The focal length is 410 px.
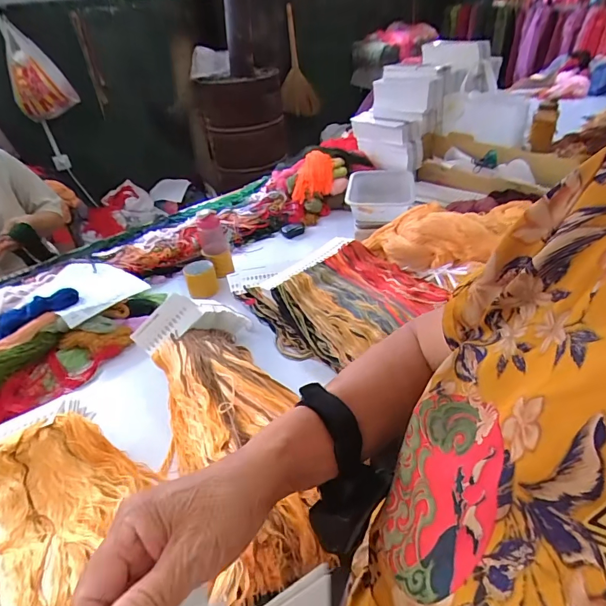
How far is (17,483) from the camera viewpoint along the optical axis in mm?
614

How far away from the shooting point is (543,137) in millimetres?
1802

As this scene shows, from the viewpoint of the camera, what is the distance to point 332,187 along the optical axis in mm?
1547

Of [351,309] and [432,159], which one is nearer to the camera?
[351,309]

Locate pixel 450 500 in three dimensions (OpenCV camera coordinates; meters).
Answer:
(0.080, 0.106, 0.219)

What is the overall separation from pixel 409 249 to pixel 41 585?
3.272ft

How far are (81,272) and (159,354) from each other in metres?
0.506

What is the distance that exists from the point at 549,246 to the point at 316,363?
69.0 cm

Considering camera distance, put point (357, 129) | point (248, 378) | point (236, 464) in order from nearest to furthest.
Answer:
point (236, 464)
point (248, 378)
point (357, 129)

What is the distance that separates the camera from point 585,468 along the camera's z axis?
15.5 centimetres

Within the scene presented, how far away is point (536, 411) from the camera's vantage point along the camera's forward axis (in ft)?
0.626

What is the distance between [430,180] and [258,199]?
0.681 meters

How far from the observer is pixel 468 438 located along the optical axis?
23.5cm

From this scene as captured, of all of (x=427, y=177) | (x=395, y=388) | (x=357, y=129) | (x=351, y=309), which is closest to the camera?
(x=395, y=388)

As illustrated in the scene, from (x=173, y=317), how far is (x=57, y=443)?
0.321 m

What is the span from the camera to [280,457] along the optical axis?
25.5 centimetres

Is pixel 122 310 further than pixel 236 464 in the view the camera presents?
Yes

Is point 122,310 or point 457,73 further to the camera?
point 457,73

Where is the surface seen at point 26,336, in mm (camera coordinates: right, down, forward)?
(-630, 75, 928)

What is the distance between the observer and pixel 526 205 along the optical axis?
1.245 meters

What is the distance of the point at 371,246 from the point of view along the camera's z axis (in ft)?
4.037

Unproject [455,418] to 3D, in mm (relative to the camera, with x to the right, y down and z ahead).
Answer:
(94, 72, 252)

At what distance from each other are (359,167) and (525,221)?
4.653 feet
